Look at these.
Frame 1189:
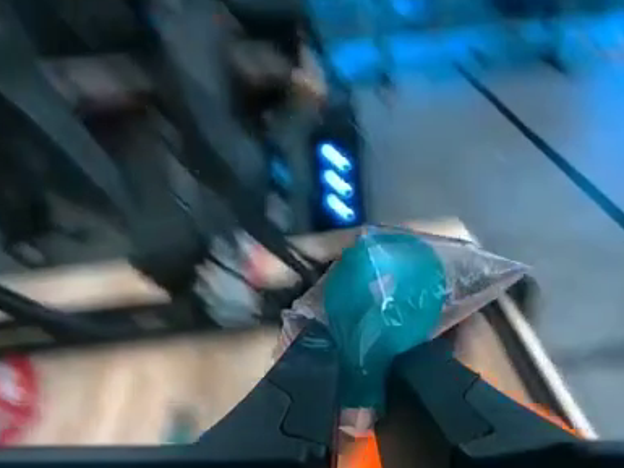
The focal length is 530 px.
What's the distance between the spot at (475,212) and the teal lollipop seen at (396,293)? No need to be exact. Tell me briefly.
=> Just about 254 cm.
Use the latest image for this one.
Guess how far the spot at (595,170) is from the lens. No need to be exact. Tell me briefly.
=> Roughly 273 cm from the viewpoint.
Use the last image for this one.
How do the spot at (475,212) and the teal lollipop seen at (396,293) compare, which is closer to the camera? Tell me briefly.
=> The closer one is the teal lollipop seen at (396,293).
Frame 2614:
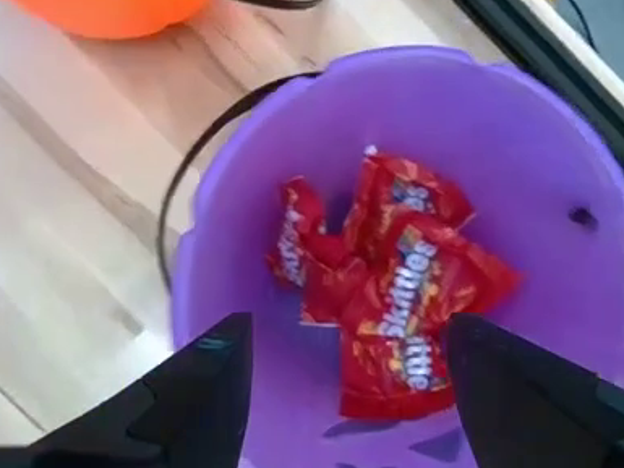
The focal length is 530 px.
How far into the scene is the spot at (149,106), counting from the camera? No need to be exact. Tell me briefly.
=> Estimated at 32 cm.
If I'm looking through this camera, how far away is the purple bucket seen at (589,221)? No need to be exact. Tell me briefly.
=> 21 cm or so.
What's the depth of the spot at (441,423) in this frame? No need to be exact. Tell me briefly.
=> Roughly 26 cm from the viewpoint.
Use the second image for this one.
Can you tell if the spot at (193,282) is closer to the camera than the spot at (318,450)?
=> Yes.
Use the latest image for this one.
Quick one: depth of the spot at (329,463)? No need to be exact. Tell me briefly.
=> It's roughly 23 cm from the lens.
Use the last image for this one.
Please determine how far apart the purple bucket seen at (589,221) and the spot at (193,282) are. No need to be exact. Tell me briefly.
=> 16 cm or so.
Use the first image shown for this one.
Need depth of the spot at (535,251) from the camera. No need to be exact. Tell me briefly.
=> 219 cm from the camera.
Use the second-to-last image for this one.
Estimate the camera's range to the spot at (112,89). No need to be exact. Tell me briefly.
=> The spot at (112,89) sits about 20 cm away.
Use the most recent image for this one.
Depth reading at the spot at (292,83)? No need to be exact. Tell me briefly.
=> Roughly 19 cm.
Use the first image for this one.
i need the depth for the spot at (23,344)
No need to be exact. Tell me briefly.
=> Approximately 66 cm.
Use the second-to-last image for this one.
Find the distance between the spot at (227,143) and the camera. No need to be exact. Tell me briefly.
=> Close to 18 cm.
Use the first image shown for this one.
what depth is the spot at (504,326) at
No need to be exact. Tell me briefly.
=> Looks like 61 cm.
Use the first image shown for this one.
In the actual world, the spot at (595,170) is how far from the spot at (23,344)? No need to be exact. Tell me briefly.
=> The distance is about 281 cm.
